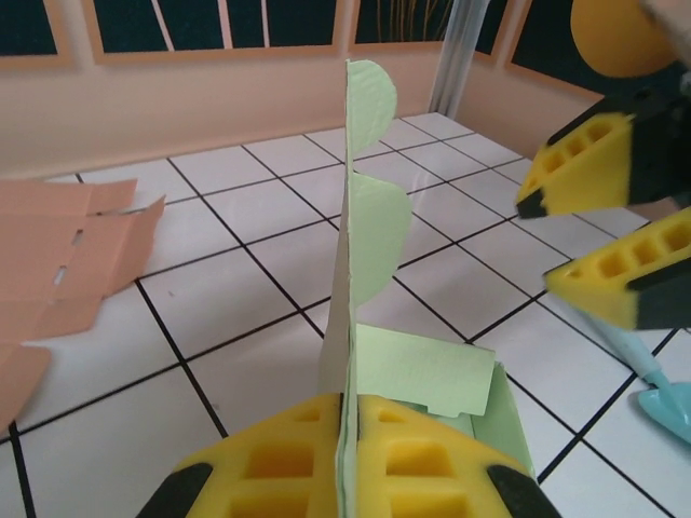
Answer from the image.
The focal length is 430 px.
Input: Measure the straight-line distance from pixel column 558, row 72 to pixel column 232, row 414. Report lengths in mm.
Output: ~688 mm
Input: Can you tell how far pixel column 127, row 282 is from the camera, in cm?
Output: Roughly 34.0 cm.
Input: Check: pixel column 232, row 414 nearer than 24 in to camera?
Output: Yes.
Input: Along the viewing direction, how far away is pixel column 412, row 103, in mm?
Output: It's roughly 796 mm from the lens.
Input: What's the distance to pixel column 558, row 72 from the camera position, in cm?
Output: 66.2 cm from the camera.
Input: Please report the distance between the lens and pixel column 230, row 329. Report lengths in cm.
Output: Looks like 32.9 cm.
